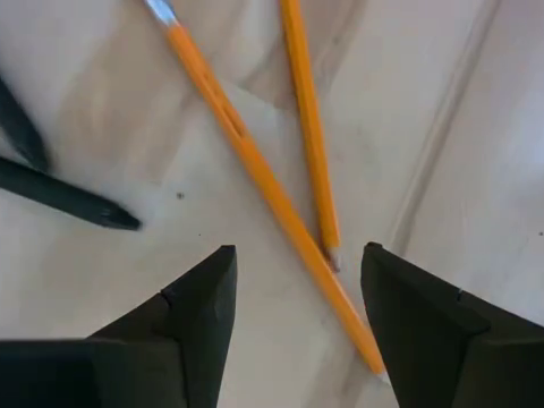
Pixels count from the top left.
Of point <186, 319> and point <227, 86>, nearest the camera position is point <186, 319>.
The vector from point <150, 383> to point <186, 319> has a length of 1.7 centimeters.
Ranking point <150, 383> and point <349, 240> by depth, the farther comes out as point <349, 240>.
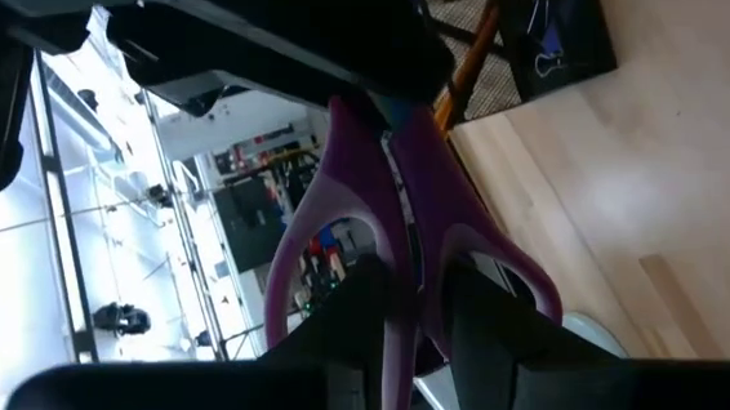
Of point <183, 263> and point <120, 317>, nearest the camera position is point <120, 317>.
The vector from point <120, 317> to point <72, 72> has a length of 249.5 centimeters.
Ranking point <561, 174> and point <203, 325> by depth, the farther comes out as point <203, 325>.
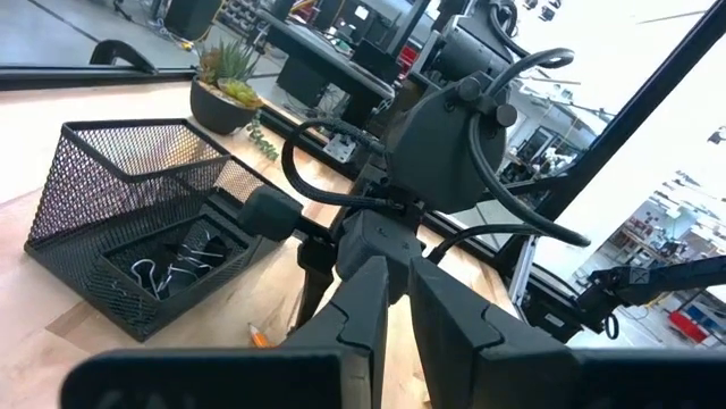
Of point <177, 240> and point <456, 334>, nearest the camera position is point <456, 334>.
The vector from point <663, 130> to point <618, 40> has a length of 93.8 centimeters.
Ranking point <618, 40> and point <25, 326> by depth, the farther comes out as point <618, 40>.
